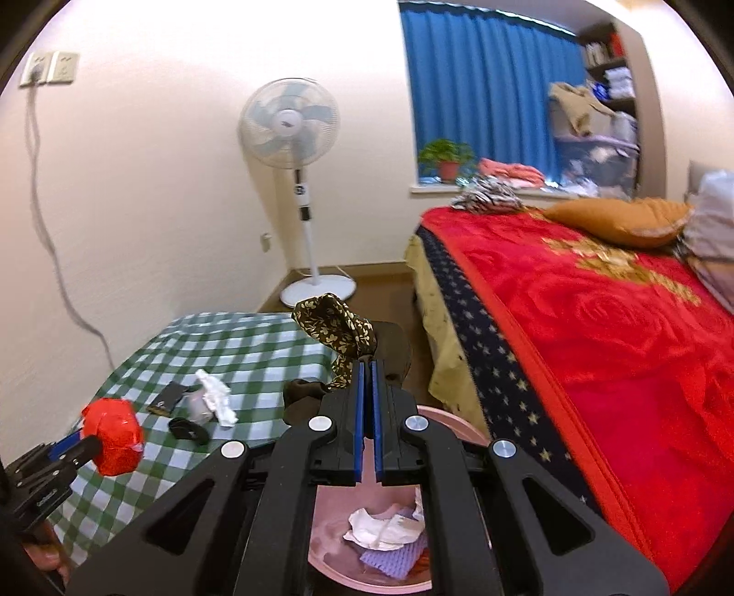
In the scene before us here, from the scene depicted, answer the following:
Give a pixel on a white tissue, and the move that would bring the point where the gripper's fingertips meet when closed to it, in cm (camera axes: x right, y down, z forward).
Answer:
(216, 397), offset (-21.5, 10.0, 21.6)

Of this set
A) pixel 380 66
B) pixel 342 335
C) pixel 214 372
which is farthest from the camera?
pixel 380 66

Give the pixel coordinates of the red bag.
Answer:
(114, 436)

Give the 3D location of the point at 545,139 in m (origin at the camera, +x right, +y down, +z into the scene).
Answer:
(1.451, -1.318, 1.665)

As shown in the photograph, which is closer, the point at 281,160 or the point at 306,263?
the point at 281,160

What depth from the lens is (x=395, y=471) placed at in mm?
64

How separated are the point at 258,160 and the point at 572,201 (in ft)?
4.397

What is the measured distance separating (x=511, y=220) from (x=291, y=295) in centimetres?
106.3

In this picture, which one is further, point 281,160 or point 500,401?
point 281,160

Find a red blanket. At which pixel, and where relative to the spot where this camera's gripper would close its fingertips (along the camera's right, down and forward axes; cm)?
(596, 329), offset (25.0, -0.5, 10.2)

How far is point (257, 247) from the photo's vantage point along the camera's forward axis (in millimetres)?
1235

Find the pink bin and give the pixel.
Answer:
(452, 426)

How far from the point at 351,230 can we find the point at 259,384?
1.242 meters

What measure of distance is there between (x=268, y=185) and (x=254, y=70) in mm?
677

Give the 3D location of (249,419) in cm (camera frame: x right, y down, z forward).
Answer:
(-16.2, 16.4, 34.2)

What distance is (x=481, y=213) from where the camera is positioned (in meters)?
0.807

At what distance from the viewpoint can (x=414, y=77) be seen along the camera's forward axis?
1.584 metres

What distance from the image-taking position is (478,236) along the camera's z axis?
583 millimetres

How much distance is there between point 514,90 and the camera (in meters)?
1.519

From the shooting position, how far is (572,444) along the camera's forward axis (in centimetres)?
14.7

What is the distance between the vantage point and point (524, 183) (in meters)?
1.355
